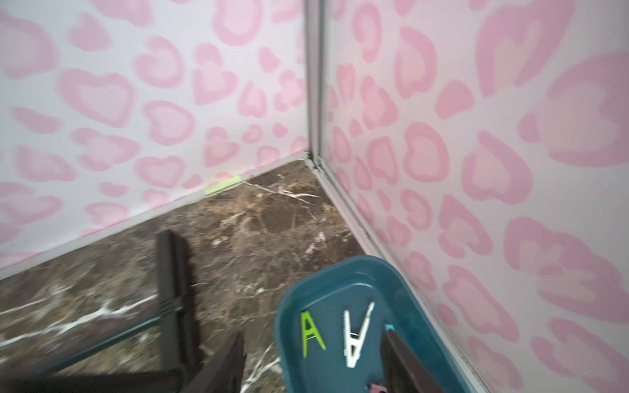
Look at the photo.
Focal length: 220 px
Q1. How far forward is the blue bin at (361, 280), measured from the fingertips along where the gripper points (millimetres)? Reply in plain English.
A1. The along-axis distance from the fingertips to the blue bin at (361, 280) works out to 174 mm.

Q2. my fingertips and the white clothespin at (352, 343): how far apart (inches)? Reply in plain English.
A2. The Euclidean distance from the gripper fingertips to the white clothespin at (352, 343) is 9.0 in.

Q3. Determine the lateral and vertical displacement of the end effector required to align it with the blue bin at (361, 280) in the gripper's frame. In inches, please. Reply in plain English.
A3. To center the blue bin at (361, 280) on the tool axis, the gripper moves 2.7 in right and 6.1 in down.

